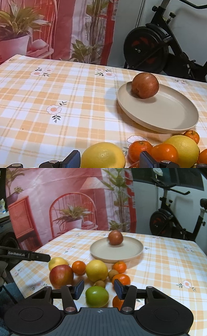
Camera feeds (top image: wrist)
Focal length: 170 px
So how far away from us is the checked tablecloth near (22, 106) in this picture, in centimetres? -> 32.7 cm
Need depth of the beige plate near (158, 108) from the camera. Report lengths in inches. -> 15.0 in
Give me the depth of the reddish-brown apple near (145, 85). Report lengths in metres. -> 0.383 m
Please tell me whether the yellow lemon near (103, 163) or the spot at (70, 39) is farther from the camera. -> the spot at (70, 39)
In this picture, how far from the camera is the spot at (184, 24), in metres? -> 1.423 m
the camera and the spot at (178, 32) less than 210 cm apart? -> yes
